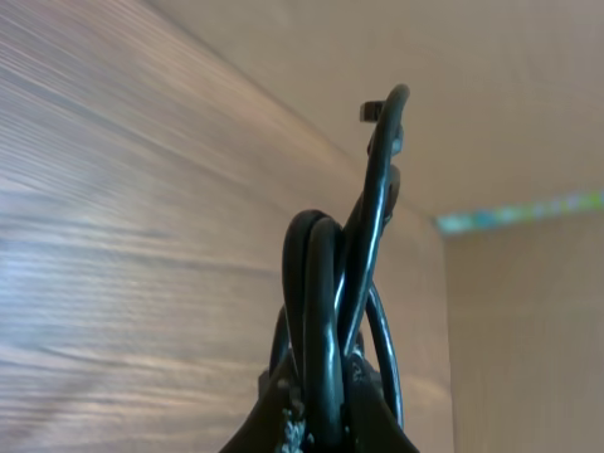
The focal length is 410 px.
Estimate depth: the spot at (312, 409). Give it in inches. 2.9 inches
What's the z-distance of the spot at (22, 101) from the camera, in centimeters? 35.7 centimeters
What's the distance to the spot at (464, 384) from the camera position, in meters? 0.894 meters
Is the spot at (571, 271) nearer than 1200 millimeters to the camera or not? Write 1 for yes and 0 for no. 1
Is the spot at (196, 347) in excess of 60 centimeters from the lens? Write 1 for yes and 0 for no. 0
